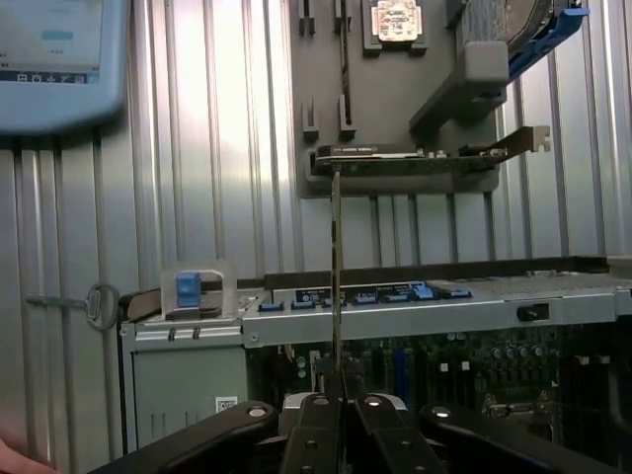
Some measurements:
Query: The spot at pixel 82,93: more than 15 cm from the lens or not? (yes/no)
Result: Yes
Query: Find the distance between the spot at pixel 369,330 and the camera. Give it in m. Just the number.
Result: 0.226
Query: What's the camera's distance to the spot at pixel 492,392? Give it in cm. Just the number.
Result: 37.7
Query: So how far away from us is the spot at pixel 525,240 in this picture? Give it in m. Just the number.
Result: 0.402
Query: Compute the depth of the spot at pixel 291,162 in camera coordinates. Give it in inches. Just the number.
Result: 15.6
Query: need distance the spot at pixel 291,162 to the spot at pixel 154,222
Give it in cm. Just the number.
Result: 15.1
